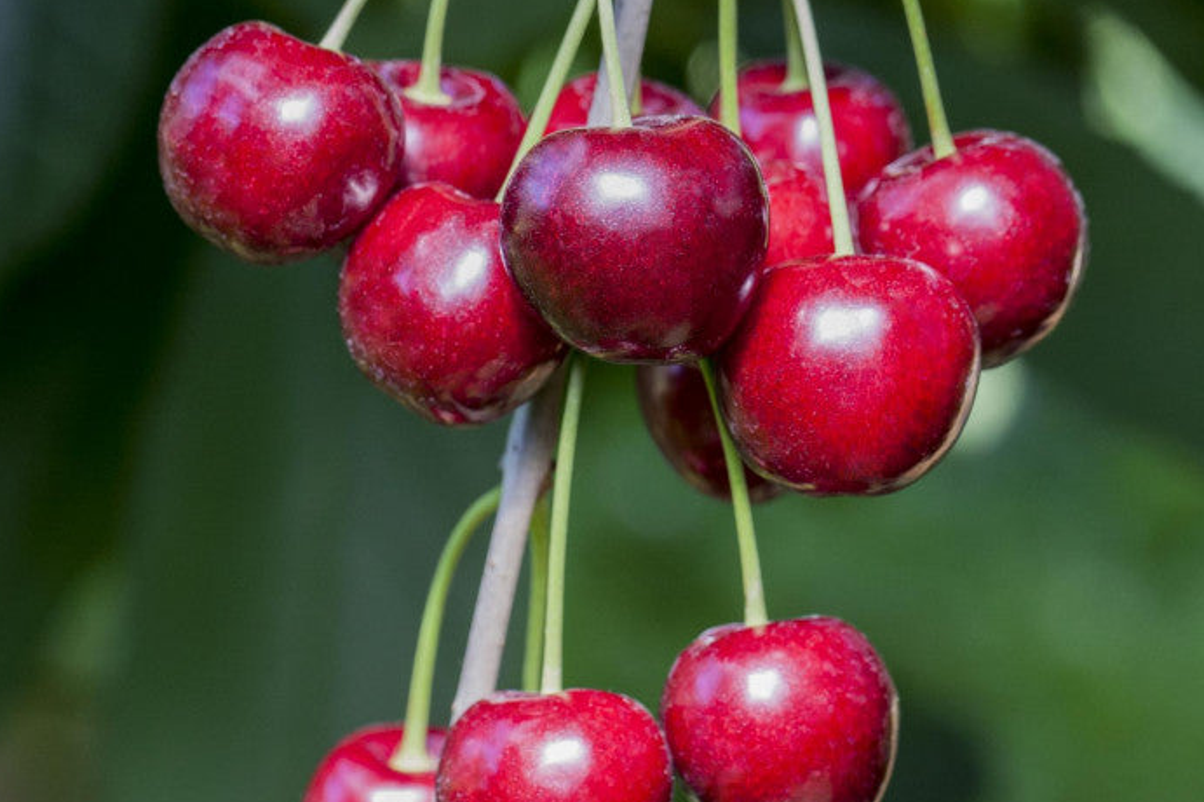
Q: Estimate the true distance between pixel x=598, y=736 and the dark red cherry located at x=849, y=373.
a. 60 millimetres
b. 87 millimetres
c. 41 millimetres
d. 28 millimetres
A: c.
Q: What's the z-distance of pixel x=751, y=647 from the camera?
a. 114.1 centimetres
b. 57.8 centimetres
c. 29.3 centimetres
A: c.
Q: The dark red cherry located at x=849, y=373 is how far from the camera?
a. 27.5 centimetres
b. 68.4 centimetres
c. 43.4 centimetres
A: a.
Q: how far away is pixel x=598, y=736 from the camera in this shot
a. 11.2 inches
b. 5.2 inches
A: a.
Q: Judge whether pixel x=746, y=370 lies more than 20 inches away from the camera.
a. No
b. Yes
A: a.
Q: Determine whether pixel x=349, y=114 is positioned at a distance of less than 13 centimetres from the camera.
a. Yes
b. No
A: b.
